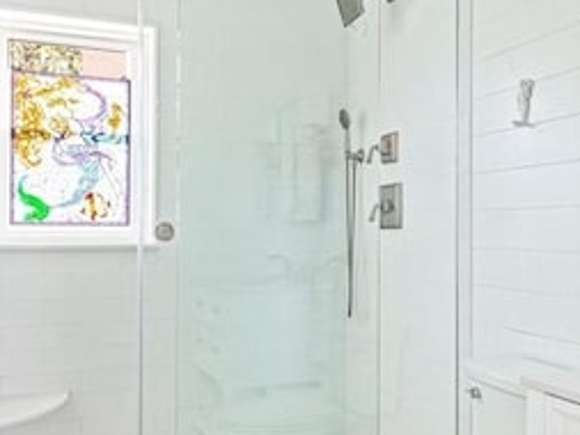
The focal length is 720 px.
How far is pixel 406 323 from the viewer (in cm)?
278

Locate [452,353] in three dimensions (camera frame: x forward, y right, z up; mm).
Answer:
(2599, 599, -501)

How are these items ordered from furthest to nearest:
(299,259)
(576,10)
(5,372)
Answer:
(5,372) > (299,259) > (576,10)

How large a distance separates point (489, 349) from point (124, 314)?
168 centimetres

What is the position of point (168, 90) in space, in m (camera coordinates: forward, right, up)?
(2.33, -0.38, 0.40)

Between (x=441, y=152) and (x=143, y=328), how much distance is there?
4.10 feet

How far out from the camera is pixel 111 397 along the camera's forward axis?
3.27 meters

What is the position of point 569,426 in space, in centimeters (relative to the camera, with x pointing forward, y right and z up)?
(129, 52, -39)

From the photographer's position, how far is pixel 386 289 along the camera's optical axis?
2755mm

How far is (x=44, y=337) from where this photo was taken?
318 centimetres

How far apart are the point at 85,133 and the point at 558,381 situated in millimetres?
2622

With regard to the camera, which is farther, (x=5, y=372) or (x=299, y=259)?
(x=5, y=372)

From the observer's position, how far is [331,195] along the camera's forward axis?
2.56m

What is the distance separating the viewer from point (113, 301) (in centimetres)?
329

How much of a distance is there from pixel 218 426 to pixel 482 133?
1.34m

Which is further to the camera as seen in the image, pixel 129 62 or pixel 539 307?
pixel 129 62

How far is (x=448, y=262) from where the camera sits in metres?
2.62

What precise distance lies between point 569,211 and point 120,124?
220 cm

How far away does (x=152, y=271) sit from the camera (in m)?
2.35

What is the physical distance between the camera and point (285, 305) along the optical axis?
8.11 feet

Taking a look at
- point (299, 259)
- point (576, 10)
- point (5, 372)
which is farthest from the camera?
point (5, 372)

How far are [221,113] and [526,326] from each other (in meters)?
1.19

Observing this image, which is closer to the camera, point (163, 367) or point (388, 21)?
point (163, 367)
